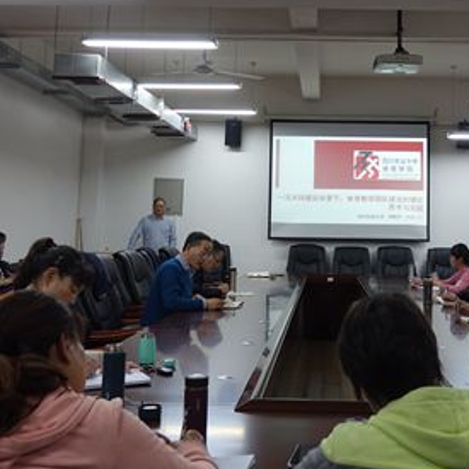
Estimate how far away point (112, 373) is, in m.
1.877
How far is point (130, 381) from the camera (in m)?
2.213
